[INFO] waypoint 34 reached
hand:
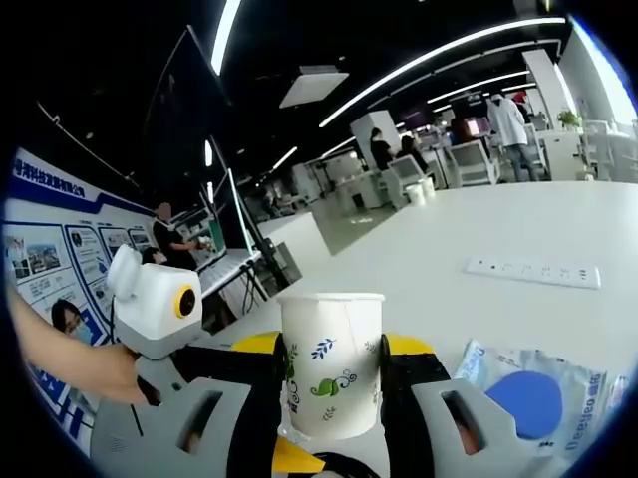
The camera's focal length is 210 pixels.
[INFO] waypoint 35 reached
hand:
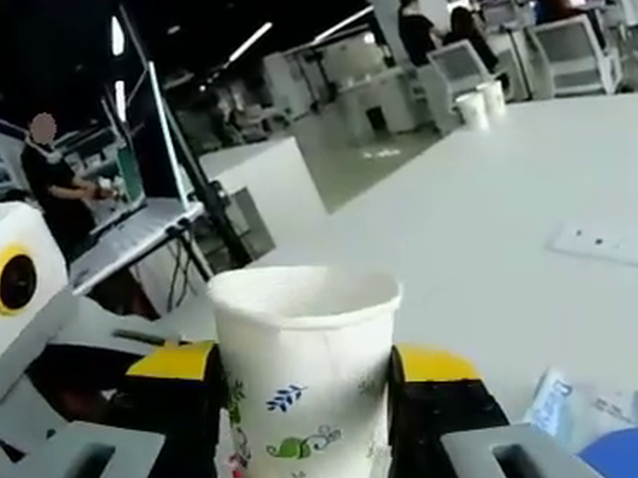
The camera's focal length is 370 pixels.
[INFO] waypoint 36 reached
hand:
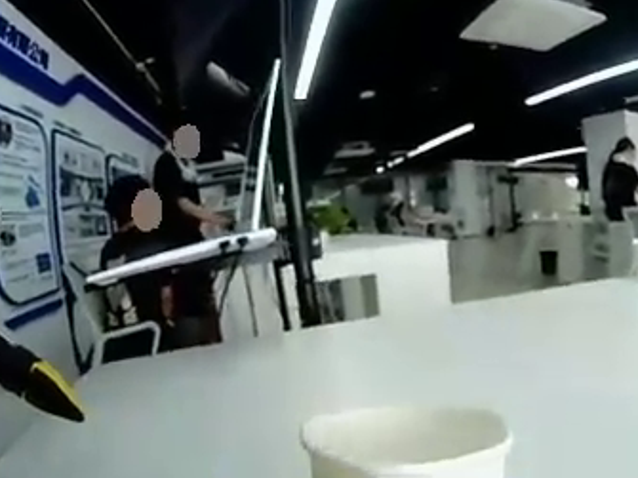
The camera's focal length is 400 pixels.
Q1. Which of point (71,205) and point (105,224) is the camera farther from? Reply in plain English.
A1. Measured from the camera, the farther of point (71,205) and point (105,224) is point (105,224).

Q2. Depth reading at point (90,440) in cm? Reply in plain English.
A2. Seen from the camera, point (90,440) lies at a depth of 30 centimetres.

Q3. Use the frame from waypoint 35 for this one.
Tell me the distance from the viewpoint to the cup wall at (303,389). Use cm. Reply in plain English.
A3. The cup wall at (303,389) lies at roughly 9 centimetres from the camera.

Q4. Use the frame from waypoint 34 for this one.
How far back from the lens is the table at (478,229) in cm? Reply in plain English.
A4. The table at (478,229) sits 45 centimetres from the camera.

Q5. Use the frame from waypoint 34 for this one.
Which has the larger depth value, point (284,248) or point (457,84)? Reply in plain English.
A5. Comparing point (457,84) and point (284,248), the more distant object is point (457,84).

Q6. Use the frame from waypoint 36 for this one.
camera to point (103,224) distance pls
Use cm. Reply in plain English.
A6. The range from the camera to point (103,224) is 320 centimetres.

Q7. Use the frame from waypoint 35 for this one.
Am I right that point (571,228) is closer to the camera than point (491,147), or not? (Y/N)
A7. Y

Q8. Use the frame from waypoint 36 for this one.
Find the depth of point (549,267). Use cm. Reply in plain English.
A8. In camera coordinates, point (549,267) has a depth of 418 centimetres.

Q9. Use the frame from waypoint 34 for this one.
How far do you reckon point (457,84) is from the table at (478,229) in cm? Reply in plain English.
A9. As the crow flies, point (457,84) to the table at (478,229) is 562 centimetres.

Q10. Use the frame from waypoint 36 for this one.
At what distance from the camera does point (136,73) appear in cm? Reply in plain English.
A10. From where the picture was taken, point (136,73) is about 383 centimetres away.

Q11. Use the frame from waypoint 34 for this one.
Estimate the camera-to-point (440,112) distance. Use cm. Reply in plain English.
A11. Looking through the camera, point (440,112) is about 412 centimetres away.

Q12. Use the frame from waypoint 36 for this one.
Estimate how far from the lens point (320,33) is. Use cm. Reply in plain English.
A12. The estimated depth of point (320,33) from the camera is 305 centimetres.

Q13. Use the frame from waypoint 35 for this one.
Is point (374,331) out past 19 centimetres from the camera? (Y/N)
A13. N

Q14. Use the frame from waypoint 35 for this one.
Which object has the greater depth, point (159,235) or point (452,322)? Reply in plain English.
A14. When point (159,235) and point (452,322) are compared by camera distance, the farther is point (159,235).

